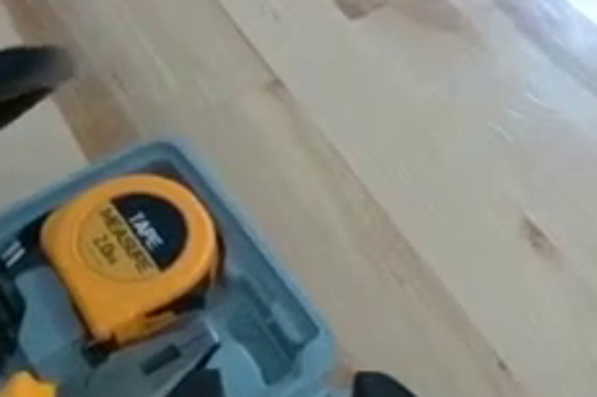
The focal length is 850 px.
The yellow tape measure lies at roughly 30.4 centimeters from the camera.
Measured across, the yellow tape measure comes to 5.6 centimeters.
